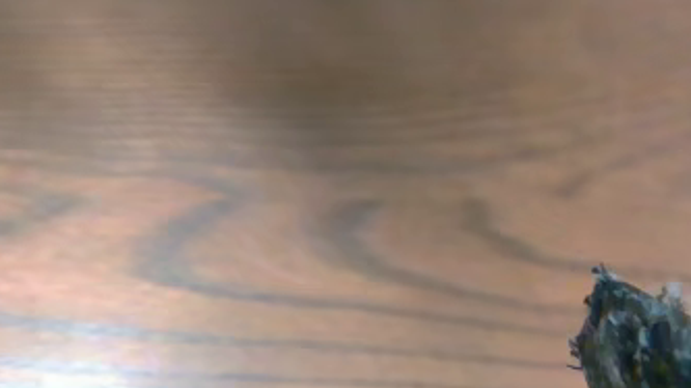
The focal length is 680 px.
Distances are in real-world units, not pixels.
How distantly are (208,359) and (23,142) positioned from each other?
14.9 cm

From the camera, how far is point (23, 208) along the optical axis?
12.99 inches

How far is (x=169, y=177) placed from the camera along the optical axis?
34.9cm

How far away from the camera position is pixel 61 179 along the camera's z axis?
13.25 inches

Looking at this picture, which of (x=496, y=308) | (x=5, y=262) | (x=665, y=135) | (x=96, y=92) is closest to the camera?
(x=5, y=262)

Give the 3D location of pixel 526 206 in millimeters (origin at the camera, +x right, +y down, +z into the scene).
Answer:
(95, 5, 388)

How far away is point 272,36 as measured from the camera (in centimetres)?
37.4

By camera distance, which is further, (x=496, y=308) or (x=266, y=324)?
(x=496, y=308)

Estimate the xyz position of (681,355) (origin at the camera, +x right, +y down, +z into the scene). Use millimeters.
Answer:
(37, 18, 84)

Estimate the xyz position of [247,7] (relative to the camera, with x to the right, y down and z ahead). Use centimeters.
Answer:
(-5.5, -10.7, 37.4)

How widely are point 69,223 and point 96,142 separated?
4.5 centimetres

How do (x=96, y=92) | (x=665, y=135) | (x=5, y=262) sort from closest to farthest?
(x=5, y=262) < (x=96, y=92) < (x=665, y=135)

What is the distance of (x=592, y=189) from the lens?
15.64 inches

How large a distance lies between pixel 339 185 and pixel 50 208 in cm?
15.3

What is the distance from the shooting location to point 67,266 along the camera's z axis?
0.331 metres

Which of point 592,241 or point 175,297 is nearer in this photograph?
point 175,297

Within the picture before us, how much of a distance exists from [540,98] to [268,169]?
16.0cm

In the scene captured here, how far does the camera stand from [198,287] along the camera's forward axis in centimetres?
34.3

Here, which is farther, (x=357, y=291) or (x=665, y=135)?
(x=665, y=135)

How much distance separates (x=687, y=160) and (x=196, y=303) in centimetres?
28.4

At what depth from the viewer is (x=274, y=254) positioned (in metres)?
0.355

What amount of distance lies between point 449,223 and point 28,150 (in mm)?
228

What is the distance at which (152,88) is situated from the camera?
35.4cm
